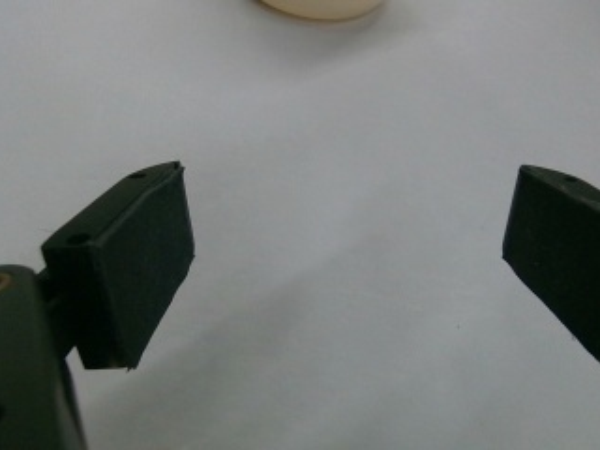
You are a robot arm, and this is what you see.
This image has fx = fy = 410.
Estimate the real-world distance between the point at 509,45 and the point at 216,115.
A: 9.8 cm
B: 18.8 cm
B
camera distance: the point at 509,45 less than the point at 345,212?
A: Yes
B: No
B
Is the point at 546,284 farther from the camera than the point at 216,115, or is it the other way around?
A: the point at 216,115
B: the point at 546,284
A
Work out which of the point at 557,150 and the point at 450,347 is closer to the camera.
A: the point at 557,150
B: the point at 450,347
B
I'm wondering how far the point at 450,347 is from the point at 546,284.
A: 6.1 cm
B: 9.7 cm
A
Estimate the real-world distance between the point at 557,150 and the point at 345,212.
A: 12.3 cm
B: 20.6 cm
A
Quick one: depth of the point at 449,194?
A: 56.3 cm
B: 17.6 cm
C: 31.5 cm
B
